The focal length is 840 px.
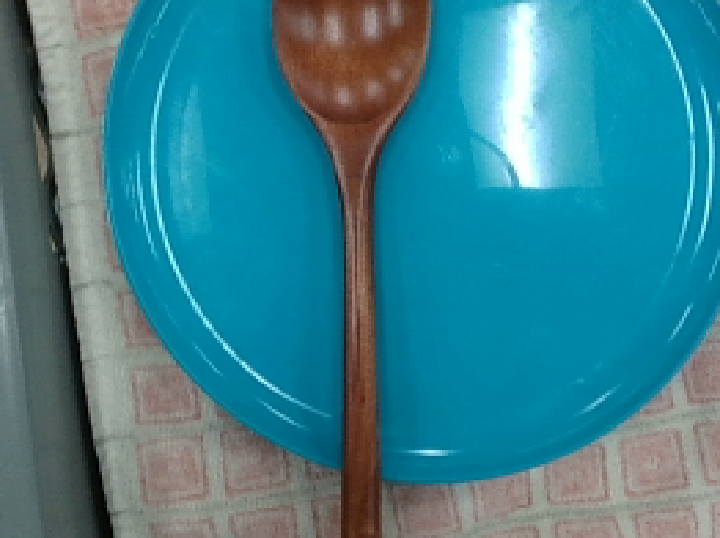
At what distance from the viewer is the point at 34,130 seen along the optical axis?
0.23 metres

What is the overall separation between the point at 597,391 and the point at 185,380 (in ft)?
0.38

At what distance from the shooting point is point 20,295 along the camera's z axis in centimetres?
21.0

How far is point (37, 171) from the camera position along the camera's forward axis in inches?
8.98

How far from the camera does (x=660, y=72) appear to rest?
238 millimetres

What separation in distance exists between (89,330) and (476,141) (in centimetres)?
12.0

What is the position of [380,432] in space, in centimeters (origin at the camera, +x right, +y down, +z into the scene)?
(0.5, 4.3, 22.3)

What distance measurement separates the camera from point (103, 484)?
24.2 centimetres

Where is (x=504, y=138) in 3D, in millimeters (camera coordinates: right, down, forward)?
(40, -37, 236)

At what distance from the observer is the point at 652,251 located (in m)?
0.24

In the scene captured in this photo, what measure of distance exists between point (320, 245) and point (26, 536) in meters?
0.10

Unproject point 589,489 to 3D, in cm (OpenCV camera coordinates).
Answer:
(6.5, 6.3, 24.1)

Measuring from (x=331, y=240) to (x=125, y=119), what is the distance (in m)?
0.07

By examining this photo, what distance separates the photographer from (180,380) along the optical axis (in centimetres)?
23.5

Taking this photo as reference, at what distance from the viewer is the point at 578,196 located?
0.777ft

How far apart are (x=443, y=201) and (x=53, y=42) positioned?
0.382 ft

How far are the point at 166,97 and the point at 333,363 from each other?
0.09 m

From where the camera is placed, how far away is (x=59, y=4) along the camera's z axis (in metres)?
0.23
